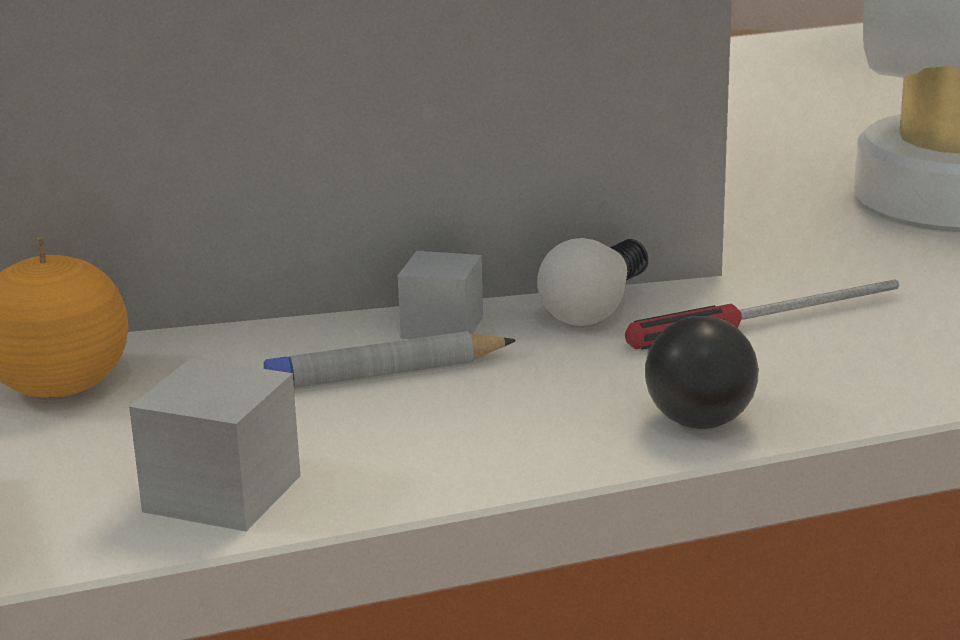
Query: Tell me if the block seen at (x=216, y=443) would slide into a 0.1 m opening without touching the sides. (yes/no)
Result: Yes
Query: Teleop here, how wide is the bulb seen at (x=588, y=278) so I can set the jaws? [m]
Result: 0.038 m
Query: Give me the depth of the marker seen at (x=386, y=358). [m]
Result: 0.675 m
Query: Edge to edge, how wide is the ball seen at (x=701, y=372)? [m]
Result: 0.042 m
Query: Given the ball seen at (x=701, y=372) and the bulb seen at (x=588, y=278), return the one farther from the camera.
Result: The bulb
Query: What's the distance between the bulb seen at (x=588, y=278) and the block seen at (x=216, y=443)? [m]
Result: 0.204 m
